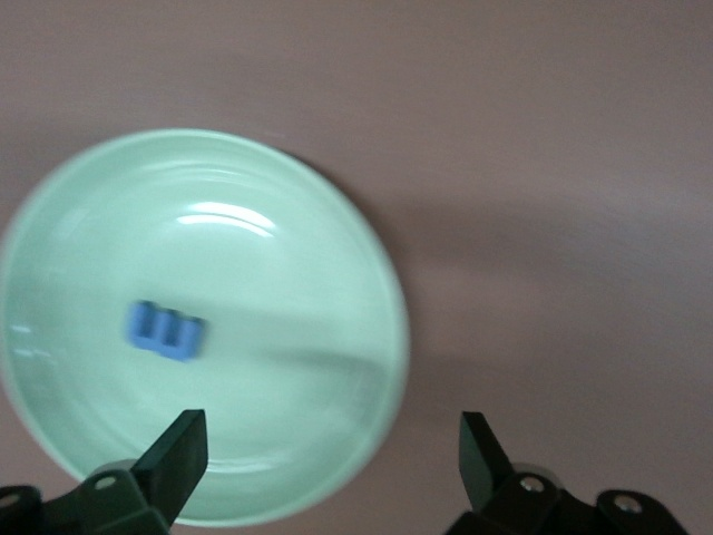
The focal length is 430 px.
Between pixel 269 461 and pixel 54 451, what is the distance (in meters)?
0.107

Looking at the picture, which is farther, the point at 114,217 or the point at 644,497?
the point at 114,217

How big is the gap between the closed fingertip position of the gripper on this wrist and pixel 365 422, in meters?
0.054

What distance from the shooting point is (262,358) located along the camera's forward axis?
0.228m

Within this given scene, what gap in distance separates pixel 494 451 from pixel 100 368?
0.682 ft

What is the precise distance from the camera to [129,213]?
0.702 feet

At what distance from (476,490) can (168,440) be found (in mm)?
91

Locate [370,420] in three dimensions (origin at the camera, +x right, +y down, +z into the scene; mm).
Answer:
(5, 74, 214)

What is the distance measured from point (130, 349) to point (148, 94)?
5.20 inches

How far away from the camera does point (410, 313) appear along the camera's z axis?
0.740 ft

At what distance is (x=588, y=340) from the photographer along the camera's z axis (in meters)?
0.225

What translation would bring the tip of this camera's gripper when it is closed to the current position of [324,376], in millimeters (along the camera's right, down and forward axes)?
(-8, -8, 63)

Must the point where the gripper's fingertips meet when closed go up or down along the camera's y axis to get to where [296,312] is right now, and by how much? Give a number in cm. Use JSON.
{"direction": "up", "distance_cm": 4.1}

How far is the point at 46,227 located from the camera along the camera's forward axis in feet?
0.669

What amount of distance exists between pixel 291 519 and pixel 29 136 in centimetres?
25.0

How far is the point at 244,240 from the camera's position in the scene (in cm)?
21.8

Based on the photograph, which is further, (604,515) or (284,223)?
(284,223)

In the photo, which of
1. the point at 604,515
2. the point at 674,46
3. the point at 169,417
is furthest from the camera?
the point at 169,417

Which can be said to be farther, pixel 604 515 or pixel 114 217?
pixel 114 217

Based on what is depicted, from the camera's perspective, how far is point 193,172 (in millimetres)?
206

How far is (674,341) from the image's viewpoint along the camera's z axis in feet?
0.733

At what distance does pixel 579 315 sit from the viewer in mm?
223

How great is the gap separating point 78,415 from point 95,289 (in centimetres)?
6.8

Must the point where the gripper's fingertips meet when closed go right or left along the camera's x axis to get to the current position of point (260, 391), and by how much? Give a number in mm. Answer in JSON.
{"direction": "left", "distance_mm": 43}

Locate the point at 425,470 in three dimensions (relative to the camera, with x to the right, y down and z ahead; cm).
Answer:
(3.6, 11.1, 24.1)

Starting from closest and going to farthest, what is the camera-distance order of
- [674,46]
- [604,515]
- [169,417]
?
[604,515], [674,46], [169,417]

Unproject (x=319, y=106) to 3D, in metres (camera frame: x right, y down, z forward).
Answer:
(-0.020, -0.081, 0.210)
